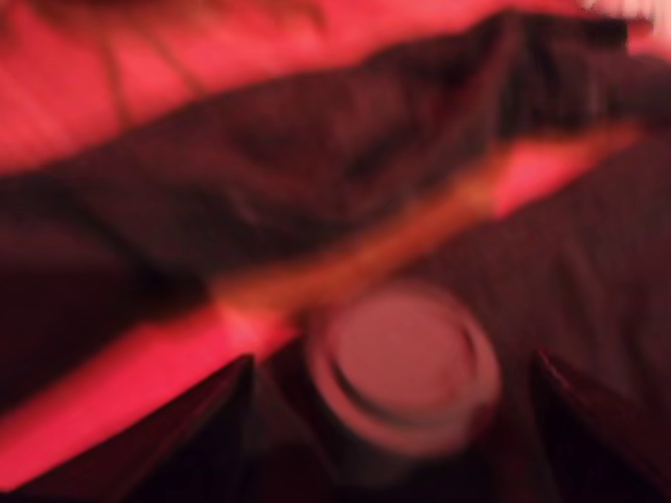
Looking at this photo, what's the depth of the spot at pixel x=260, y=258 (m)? roughly 0.167 meters
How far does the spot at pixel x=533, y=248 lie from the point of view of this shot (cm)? roughly 18.2 centimeters
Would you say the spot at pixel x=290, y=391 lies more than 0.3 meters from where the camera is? no
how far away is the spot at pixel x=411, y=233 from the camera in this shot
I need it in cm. roughly 19.8 centimeters
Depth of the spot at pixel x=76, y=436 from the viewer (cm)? roughly 14.7 centimeters
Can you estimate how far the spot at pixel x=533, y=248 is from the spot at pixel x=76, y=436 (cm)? roughly 13.2 centimeters
